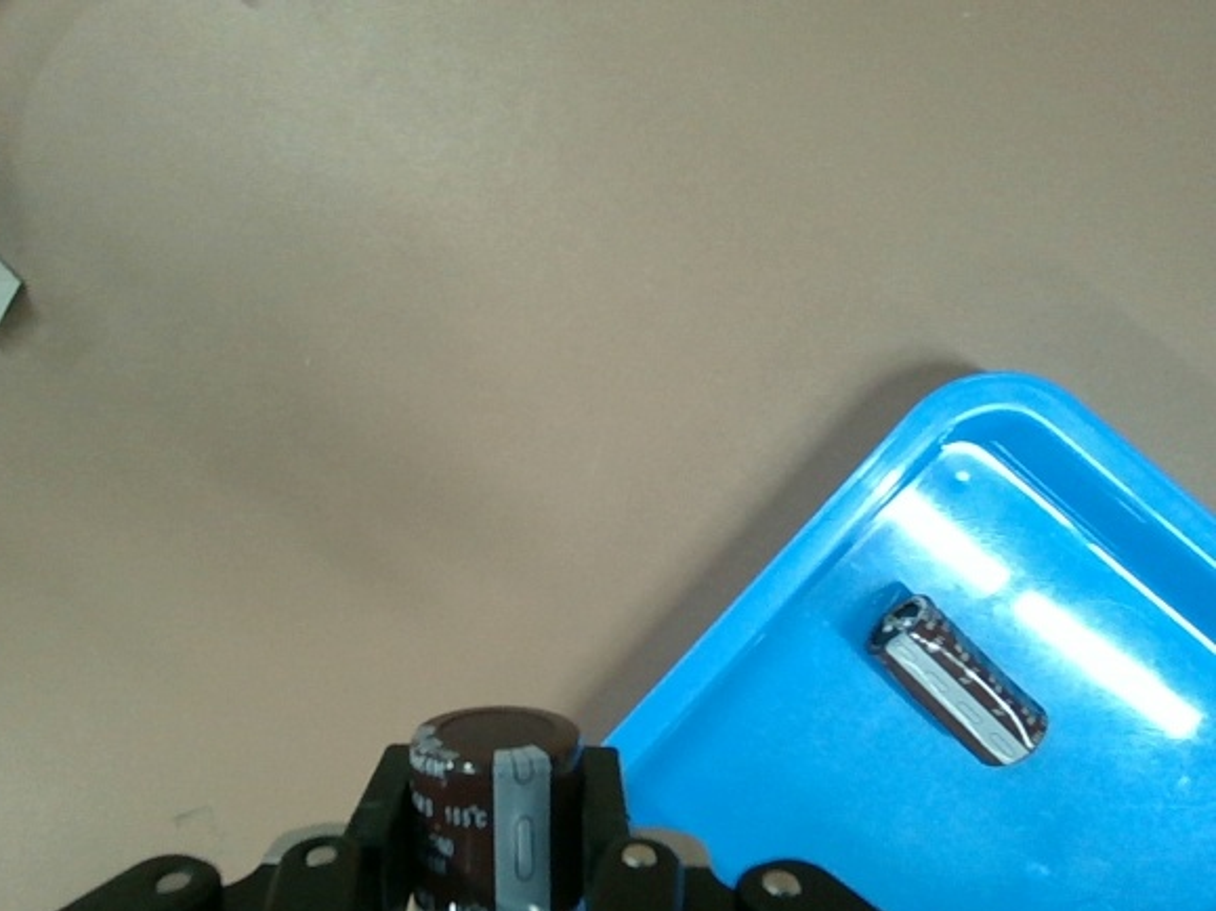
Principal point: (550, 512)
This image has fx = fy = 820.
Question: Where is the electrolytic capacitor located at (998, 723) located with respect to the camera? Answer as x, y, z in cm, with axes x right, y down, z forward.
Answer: (15.7, 7.4, 28.3)

